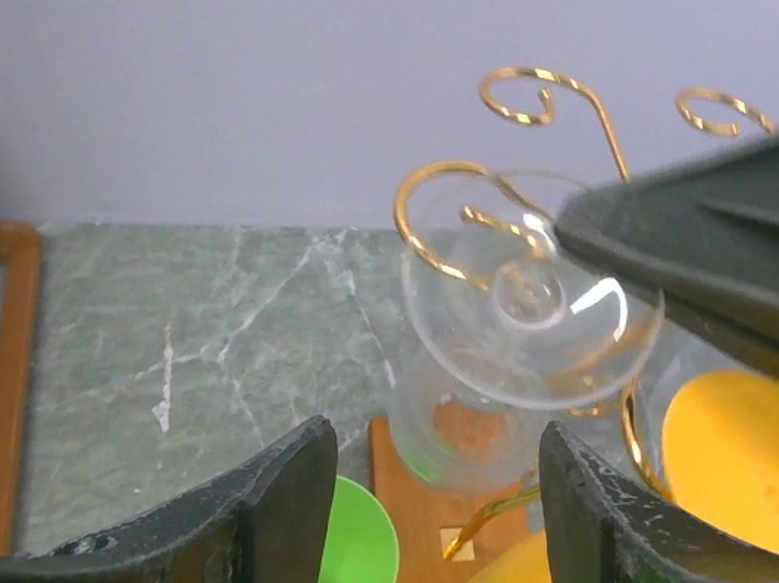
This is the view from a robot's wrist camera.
> Is it a move to the right to line the TCP up with the green cup seen at (362, 544)? Answer yes or no.
no
> In gripper-forward terms, how far away is the green cup seen at (362, 544) from the tips (metres)?
The along-axis distance from the fingertips to the green cup seen at (362, 544) works out to 0.053 metres.
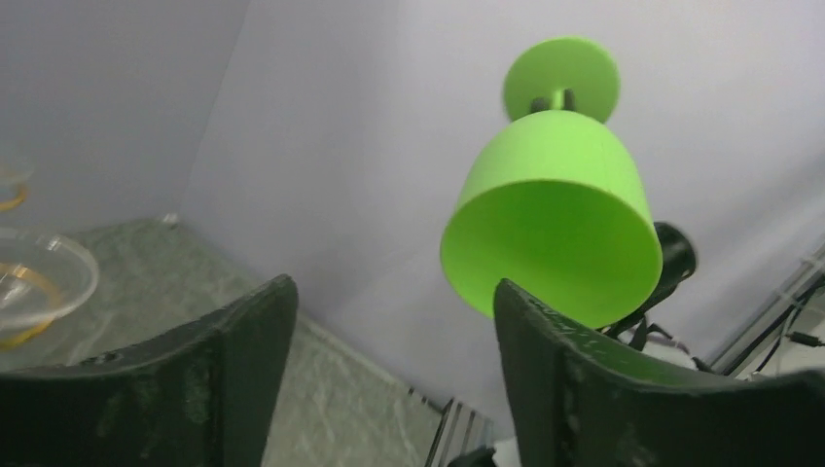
> Is it a move to the right to line the TCP up with the green cup seen at (520, 245)? Answer yes or no.
yes
> In gripper-forward terms, how far away is the green cup seen at (520, 245) from the tips (metres)?
The along-axis distance from the fingertips to the green cup seen at (520, 245) works out to 0.036 metres.
